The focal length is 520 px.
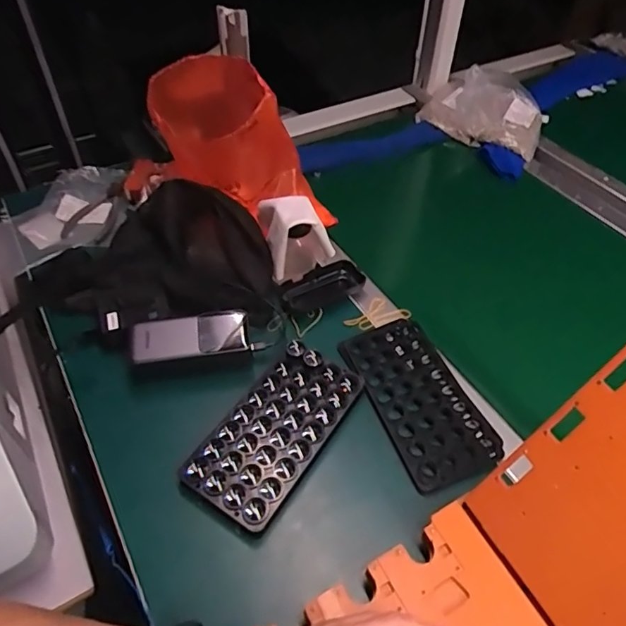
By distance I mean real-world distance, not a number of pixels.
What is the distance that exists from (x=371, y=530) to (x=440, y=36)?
0.89m

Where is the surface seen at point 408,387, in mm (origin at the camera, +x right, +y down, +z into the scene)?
(108, 83, 591)

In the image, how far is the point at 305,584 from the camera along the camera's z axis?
1.546 feet

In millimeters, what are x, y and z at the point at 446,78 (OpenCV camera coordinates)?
(278, -487, 1045)

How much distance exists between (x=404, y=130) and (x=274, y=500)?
74.5cm

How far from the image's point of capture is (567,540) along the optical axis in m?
0.41

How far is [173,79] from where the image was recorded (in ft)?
2.17

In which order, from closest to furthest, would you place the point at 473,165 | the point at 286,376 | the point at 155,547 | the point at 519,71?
the point at 155,547 → the point at 286,376 → the point at 473,165 → the point at 519,71

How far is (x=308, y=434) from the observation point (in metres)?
0.54

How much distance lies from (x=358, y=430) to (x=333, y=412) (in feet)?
0.11

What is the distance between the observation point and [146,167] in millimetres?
814

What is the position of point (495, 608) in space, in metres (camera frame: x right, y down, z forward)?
(0.148, 0.238, 0.430)

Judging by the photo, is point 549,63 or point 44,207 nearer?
point 44,207

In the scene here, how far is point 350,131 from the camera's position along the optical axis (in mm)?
1000

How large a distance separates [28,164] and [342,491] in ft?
4.99

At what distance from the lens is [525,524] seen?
437 mm

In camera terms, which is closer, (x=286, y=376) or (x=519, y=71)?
(x=286, y=376)

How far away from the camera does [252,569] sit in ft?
1.58

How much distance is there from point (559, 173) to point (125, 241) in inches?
28.50

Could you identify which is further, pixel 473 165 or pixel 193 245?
pixel 473 165

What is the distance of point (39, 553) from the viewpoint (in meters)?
0.64

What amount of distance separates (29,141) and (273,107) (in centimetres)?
164.2

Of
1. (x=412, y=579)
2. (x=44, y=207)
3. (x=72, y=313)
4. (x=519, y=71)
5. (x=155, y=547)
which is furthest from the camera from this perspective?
(x=519, y=71)
